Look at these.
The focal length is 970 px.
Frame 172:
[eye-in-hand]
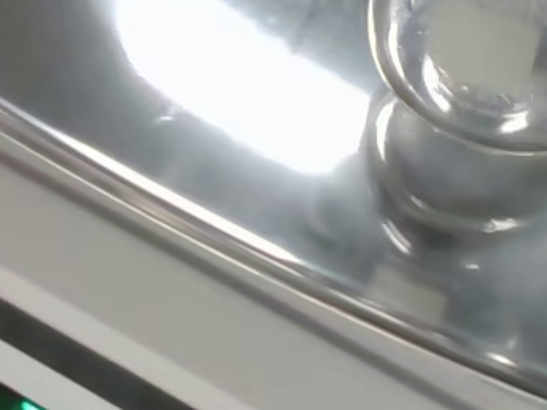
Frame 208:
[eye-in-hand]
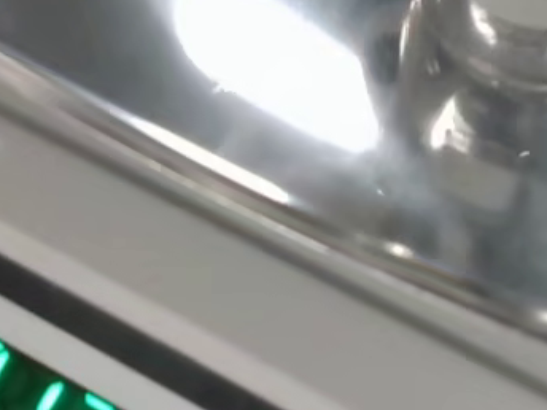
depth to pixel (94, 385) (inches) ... 7
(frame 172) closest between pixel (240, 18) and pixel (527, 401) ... pixel (527, 401)
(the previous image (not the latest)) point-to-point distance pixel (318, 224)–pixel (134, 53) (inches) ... 2
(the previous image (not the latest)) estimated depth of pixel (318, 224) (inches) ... 7
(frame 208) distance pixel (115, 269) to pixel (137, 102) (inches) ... 1
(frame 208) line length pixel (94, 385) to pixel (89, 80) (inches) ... 2
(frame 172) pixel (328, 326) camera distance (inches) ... 7
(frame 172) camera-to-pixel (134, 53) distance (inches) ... 7
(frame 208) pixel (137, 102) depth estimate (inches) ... 6
